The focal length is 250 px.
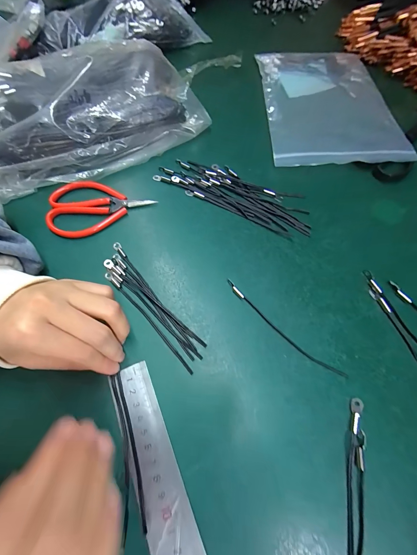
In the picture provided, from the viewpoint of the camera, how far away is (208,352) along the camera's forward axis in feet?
0.711

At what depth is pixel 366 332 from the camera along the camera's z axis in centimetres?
22.1

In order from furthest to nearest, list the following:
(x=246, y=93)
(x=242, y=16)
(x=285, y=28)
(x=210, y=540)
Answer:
(x=242, y=16)
(x=285, y=28)
(x=246, y=93)
(x=210, y=540)

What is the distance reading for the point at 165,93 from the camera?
29.6cm

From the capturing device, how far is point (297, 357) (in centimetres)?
21.2

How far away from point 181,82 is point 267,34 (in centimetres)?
30.2

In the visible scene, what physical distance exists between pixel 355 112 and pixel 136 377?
403 millimetres

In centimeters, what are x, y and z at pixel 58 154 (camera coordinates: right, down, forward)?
(-16.8, -13.7, 27.9)

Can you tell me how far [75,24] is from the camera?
0.344m

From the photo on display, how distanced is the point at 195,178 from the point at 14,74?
245mm

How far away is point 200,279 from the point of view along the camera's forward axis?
0.810ft

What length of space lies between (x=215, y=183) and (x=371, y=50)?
0.331 m

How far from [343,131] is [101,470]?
402mm

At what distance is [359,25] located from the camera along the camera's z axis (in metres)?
0.389

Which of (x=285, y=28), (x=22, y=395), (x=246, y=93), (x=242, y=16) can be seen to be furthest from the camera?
(x=242, y=16)

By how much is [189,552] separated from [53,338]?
0.160 metres

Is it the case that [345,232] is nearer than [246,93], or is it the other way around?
[345,232]

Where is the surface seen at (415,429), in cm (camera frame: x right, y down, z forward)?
(15.0, 11.1, 18.9)

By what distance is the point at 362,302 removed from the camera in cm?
23.2

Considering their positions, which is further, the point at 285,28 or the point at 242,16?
the point at 242,16

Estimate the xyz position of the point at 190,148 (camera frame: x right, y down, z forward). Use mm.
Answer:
(-24, -165, 327)

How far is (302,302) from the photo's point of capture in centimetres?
23.3

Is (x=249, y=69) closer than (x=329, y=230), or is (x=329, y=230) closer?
(x=329, y=230)
